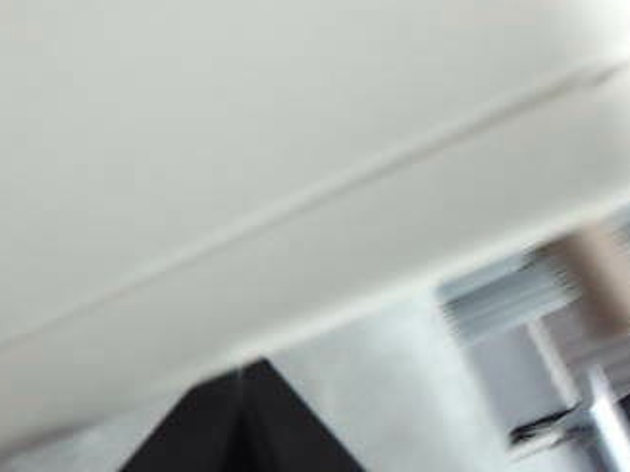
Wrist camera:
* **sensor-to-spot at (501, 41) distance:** 94 millimeters
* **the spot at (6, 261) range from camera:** 106 millimeters
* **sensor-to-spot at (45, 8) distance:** 100 millimeters
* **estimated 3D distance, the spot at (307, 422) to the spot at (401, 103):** 37 millimeters
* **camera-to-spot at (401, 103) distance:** 96 millimeters
